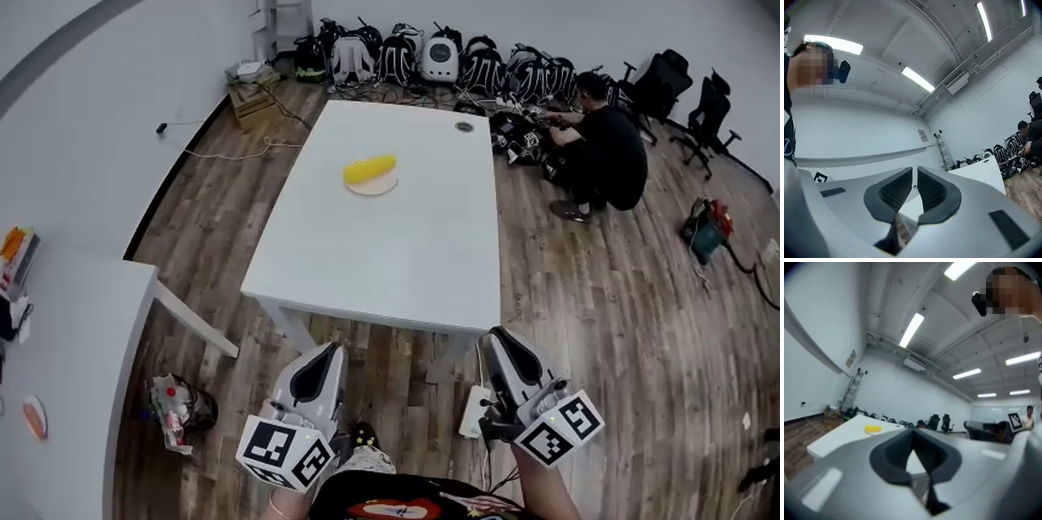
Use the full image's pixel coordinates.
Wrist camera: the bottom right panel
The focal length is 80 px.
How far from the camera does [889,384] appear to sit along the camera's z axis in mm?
3286

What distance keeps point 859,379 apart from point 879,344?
5.883ft

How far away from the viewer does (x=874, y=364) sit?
306.7 centimetres

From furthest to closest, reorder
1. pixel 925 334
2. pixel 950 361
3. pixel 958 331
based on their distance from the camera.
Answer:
pixel 950 361 > pixel 925 334 > pixel 958 331

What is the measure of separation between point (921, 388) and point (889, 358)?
218.6cm

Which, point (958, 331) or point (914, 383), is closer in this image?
point (958, 331)

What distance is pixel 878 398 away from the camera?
3.022 m

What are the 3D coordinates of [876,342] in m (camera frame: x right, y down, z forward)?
(-1.506, -2.012, 2.685)

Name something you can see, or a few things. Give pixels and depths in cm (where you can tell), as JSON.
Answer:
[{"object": "corn cob", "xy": [873, 428], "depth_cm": 55.1}, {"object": "table", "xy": [837, 439]}]

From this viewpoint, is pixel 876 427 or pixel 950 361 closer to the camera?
pixel 876 427

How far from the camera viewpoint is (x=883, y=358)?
327.1cm

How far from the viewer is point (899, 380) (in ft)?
11.497

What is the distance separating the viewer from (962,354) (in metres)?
2.890

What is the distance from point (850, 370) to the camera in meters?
2.344

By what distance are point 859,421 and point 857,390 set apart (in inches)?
102.04

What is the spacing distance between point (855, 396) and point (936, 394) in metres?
4.037

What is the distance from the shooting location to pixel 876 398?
2.978 metres

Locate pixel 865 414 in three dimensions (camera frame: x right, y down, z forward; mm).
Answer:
(-1717, 848, 2421)
